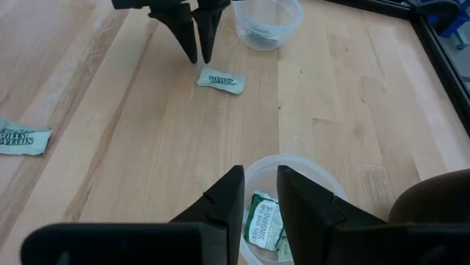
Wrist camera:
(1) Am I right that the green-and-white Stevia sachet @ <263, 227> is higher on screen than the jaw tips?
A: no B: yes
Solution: A
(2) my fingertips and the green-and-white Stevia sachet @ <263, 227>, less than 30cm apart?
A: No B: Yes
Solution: B
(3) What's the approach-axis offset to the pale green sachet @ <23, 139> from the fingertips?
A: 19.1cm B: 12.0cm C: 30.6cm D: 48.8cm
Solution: B
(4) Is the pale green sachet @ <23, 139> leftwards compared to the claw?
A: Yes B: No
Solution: A
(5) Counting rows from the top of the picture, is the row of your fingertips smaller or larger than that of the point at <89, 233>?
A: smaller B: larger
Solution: A
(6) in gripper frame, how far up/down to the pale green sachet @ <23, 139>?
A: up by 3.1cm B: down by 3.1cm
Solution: B
